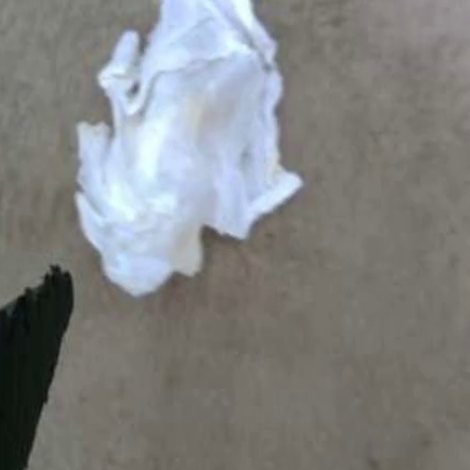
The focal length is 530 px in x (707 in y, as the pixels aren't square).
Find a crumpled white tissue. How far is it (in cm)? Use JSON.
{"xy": [184, 119], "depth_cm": 20.9}
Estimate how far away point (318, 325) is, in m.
0.233
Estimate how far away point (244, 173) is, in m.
0.234
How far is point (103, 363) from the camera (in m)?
0.222
